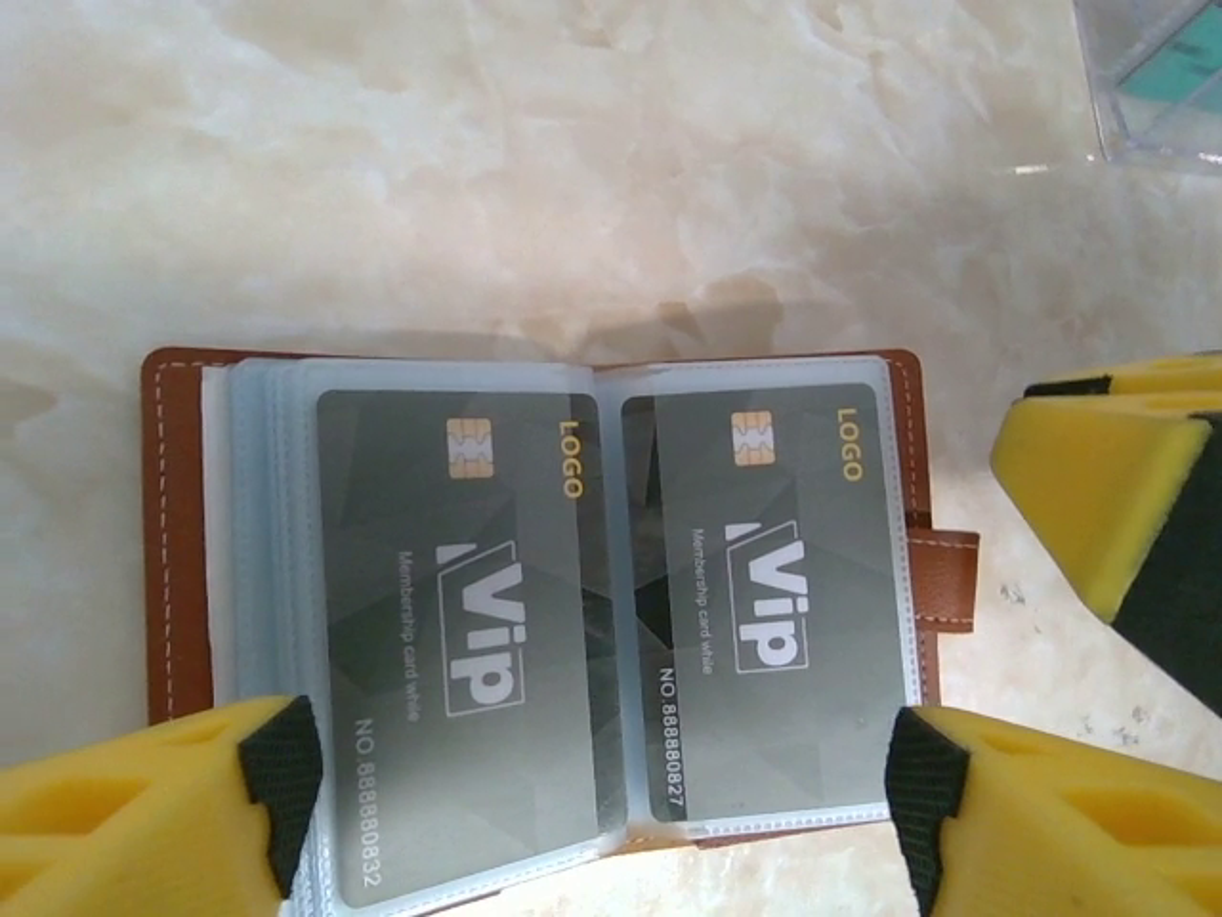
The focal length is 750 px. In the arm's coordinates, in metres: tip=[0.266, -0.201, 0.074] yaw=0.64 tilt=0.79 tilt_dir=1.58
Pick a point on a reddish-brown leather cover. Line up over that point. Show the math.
Reddish-brown leather cover: pixel (178, 556)
Going straight down, the gripper lands at: (471, 692)
Offset right in the image: about -0.048 m
Offset up in the image: about 0.023 m
Image right, in the arm's axes = (cos(yaw), sin(yaw)) = (cos(0.64), sin(0.64)) = (0.802, 0.597)
Image up, in the arm's axes = (-sin(yaw), cos(yaw)) = (-0.597, 0.802)
Move = offset right * image right + offset up * image up = -0.048 * (0.802, 0.597) + 0.023 * (-0.597, 0.802) = (-0.052, -0.010) m
Goal = tip + move = (0.266, -0.201) + (-0.052, -0.010) = (0.214, -0.211) m
Length of the move = sqrt((-0.052)^2 + (-0.010)^2) = 0.053 m
Already lined up (within 0.02 m)? 0.053 >= 0.02, so no
